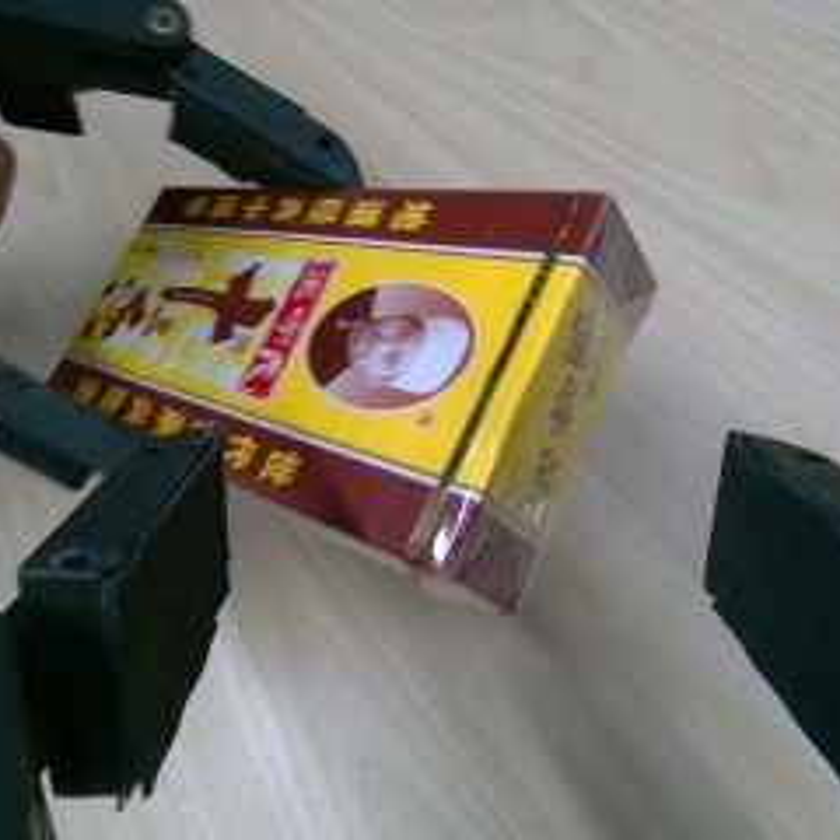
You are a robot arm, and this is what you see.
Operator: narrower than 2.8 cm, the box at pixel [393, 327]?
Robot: No
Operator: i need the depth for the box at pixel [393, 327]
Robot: 4.6 in
